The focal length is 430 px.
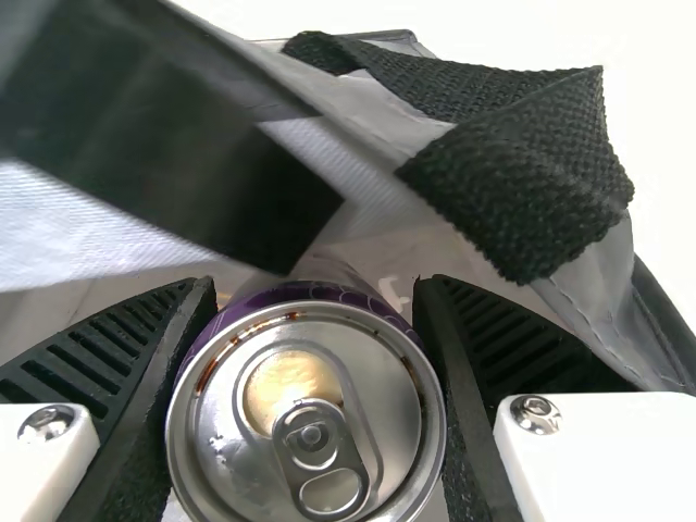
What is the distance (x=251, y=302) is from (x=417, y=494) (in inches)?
1.98

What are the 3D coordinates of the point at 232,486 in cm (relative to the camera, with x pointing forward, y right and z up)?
(8.1, -2.2, -4.3)

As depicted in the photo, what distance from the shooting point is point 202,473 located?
0.268 feet

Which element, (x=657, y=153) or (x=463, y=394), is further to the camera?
(x=657, y=153)

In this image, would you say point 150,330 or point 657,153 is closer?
point 150,330

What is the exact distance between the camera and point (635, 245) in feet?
1.185

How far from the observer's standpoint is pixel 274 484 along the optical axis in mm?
80

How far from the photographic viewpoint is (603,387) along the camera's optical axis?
76 mm

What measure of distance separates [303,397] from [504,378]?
38mm

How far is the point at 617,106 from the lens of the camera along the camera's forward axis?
31.3cm

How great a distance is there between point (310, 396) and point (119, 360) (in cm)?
3.8

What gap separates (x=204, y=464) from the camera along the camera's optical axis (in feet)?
0.268

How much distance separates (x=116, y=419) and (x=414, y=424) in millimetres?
54

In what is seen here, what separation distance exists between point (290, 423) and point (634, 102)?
0.344 m

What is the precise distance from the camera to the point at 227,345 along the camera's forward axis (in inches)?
3.26

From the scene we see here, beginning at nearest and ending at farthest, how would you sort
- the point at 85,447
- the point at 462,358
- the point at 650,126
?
1. the point at 85,447
2. the point at 462,358
3. the point at 650,126

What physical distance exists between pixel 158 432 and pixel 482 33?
1.249 feet

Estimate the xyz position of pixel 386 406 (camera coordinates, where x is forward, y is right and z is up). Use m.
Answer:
(0.085, 0.007, -0.029)

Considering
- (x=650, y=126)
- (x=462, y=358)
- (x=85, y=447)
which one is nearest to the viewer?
(x=85, y=447)

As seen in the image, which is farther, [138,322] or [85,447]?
[138,322]

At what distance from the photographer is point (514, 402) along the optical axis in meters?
0.067

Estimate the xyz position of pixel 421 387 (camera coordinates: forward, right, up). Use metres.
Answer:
(0.087, 0.015, -0.026)

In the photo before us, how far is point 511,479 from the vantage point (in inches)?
2.37
